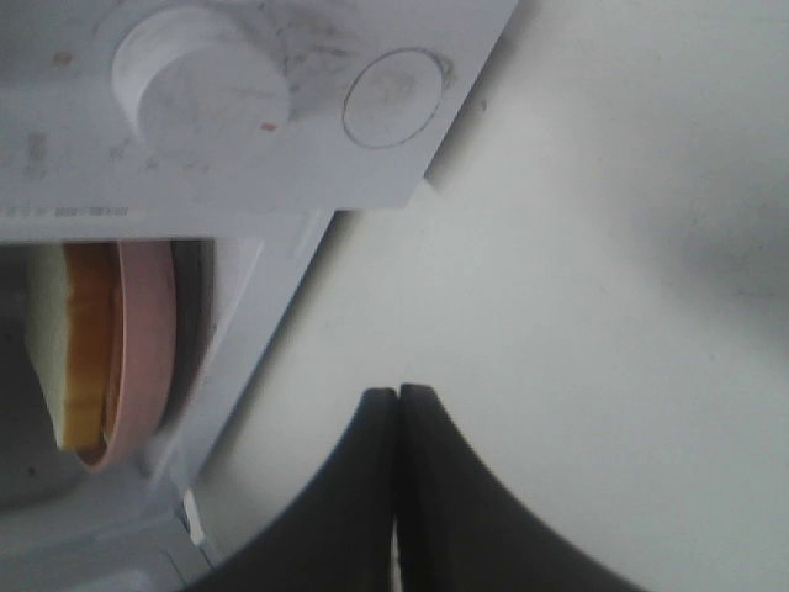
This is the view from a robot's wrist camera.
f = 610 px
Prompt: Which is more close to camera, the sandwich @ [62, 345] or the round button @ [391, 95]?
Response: the round button

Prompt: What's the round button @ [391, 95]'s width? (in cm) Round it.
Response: 3 centimeters

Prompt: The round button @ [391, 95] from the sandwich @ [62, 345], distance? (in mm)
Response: 234 millimeters

